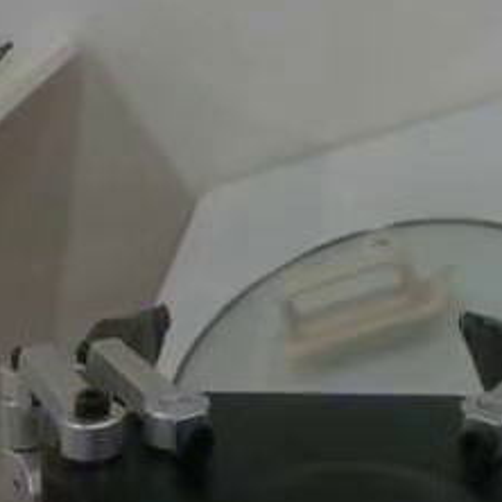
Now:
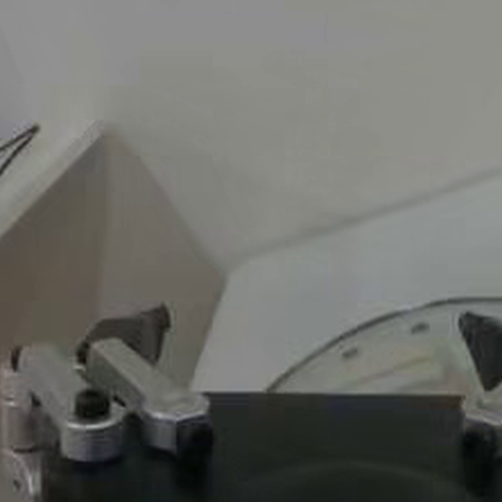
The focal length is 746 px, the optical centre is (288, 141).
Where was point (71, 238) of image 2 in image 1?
[42, 157]
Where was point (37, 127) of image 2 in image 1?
[10, 44]
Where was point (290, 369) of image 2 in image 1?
[257, 281]
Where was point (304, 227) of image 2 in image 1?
[273, 153]
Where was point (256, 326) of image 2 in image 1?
[223, 244]
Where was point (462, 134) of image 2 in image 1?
[432, 67]
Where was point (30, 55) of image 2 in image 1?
out of view
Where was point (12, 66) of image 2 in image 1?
out of view
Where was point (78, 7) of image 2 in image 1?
out of view
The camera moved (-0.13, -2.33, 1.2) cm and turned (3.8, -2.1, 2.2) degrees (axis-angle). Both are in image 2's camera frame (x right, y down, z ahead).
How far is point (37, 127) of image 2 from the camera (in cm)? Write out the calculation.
In image 1: (10, 44)
Lens distortion: small
Corrected for the turn = (10, 44) rotated by (-3.8, 2.1, -2.2) degrees = (40, 105)
Disparity in y = 105 - 127 = -22 px
Pixels from centre = 105 - 141 = -36 px
Depth = (focal length * move down - pixels from centre * move ahead) / disparity = (746 * (-2.33) - (-36) * 1.2) / (-22) = (-1738.18 - (-43.2)) / (-22) = -1694.98 / (-22) = 77.0 cm
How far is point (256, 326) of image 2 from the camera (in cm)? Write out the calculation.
In image 1: (223, 244)
Lens distortion: small
Corrected for the turn = (223, 244) rotated by (-3.8, 2.1, -2.2) degrees = (255, 297)
Disparity in y = 297 - 326 = -29 px
Pixels from centre = 297 - 141 = 156 px
Depth = (focal length * move down - pixels from centre * move ahead) / disparity = (746 * (-2.33) - 156 * 1.2) / (-29) = (-1738.18 - 187.2) / (-29) = -1925.38 / (-29) = 66.4 cm
